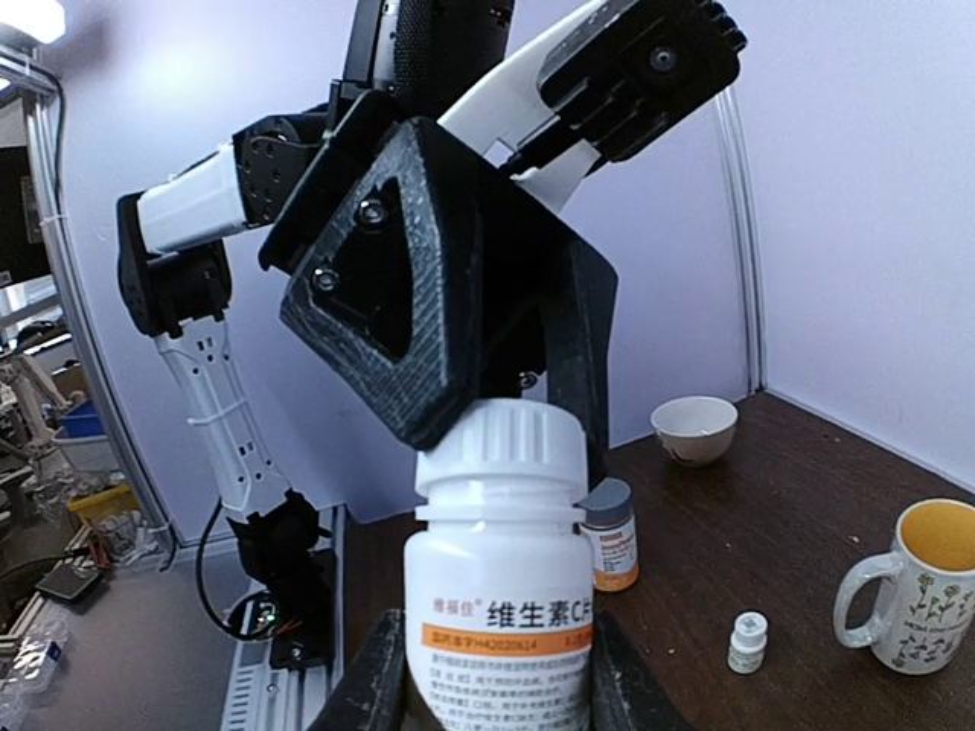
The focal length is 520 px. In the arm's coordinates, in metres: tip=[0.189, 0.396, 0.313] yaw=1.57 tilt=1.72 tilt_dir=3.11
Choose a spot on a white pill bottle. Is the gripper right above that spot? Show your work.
White pill bottle: pixel (498, 567)
Where the gripper would land: (502, 638)
Offset right in the image ≈ 0.006 m
Offset up in the image ≈ -0.016 m (as if seen from straight overhead; perspective puts the point's pixel above the landing spot)
Image right, in the arm's axes = (cos(yaw), sin(yaw)) = (cos(1.57), sin(1.57)) = (0.001, 1.000)
Image up, in the arm's axes = (-sin(yaw), cos(yaw)) = (-1.000, 0.001)
Move = offset right · image right + offset up · image up = 0.006 · (0.001, 1.000) + (-0.016) · (-1.000, 0.001) = (0.016, 0.006) m
Goal = tip + move = (0.189, 0.396) + (0.016, 0.006) = (0.205, 0.402) m
Distance to move = √(0.016² + 0.006²) = 0.017 m
Lined up (within 0.02 m)? 0.017 < 0.02, so yes
